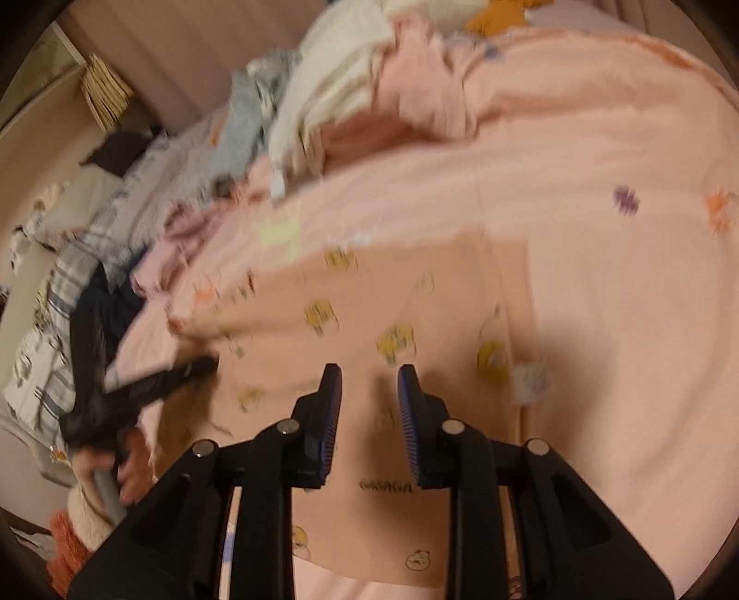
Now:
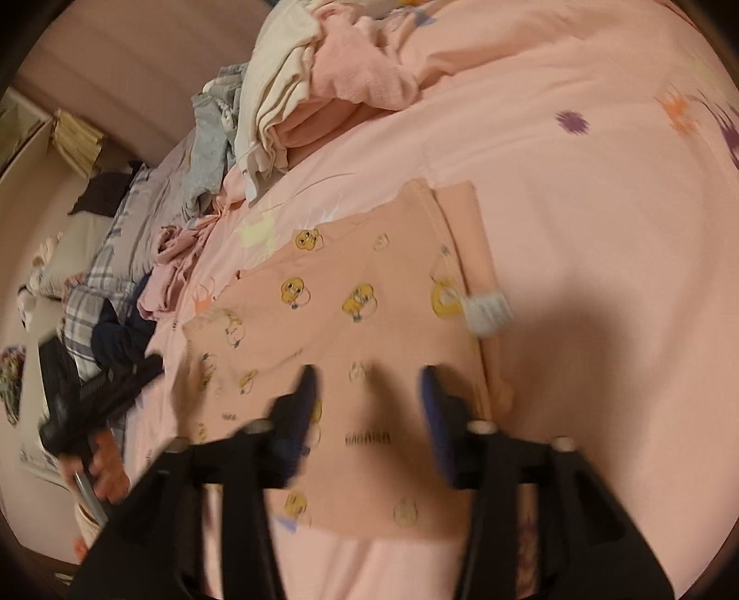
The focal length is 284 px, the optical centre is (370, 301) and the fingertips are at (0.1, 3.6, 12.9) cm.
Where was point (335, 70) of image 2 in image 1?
[404, 87]
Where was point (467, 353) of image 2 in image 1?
[507, 419]
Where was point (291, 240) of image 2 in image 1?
[319, 254]
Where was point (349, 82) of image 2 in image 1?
[415, 103]
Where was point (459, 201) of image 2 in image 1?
[512, 259]
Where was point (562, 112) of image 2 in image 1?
[614, 187]
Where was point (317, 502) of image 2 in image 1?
[318, 539]
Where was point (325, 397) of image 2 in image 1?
[342, 439]
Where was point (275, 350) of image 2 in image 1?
[289, 372]
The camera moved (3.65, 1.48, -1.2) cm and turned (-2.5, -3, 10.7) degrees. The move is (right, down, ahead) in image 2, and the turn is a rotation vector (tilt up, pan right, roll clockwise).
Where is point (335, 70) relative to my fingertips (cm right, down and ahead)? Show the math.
Same point in image 1: (404, 87)
Lens distortion: too large to triangulate
Depth by eye ~ 19.5 cm
Right of the camera ~ -3.3 cm
Down from the camera ~ -21.3 cm
Offset = (right, down, depth) - fingertips = (-3.3, -21.3, 19.5) - (0.1, 3.6, 12.9) = (-3.4, -24.9, 6.6) cm
Between the fingers? no
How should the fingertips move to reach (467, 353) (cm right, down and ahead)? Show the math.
Same point in image 1: (507, 419)
Lens distortion: too large to triangulate
Depth by eye ~ 13.6 cm
Right of the camera ~ 4.9 cm
Down from the camera ~ 2.6 cm
Offset = (right, down, depth) - fingertips = (4.9, 2.6, 13.6) - (0.1, 3.6, 12.9) = (4.8, -1.0, 0.7) cm
Between the fingers? maybe
